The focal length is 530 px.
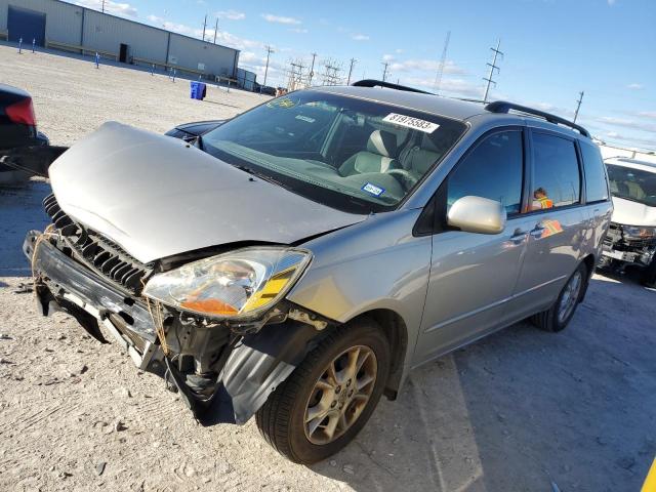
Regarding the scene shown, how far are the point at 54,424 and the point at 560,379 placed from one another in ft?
11.8

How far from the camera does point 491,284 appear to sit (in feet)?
11.3

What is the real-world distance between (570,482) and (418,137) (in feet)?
7.07

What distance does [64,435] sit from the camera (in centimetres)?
252

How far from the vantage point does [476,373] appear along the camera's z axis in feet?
13.2

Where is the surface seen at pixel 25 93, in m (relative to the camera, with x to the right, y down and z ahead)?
(-3.01, -1.51, 5.28)

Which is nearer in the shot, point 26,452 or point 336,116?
point 26,452

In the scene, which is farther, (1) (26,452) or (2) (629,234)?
(2) (629,234)

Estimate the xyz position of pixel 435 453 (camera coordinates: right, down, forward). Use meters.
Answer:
(0.60, 1.16, 2.97)

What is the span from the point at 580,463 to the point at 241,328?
7.80 ft

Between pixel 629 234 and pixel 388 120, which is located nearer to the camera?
pixel 388 120

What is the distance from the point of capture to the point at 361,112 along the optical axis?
3523 mm

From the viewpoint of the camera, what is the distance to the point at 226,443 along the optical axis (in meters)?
2.69

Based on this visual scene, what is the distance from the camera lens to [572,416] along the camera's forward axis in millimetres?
3707

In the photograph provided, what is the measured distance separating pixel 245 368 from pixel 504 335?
11.1 ft

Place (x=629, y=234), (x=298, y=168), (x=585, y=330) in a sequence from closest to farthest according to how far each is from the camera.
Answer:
(x=298, y=168), (x=585, y=330), (x=629, y=234)

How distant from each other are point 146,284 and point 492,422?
93.8 inches

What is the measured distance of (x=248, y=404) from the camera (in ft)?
7.16

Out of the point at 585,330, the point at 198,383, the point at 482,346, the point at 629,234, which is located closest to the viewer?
the point at 198,383

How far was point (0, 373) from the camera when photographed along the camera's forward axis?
284 centimetres

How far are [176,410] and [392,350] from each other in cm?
121

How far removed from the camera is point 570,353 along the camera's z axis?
4859 millimetres

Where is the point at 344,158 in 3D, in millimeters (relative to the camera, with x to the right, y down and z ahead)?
(104, -538, 3260)
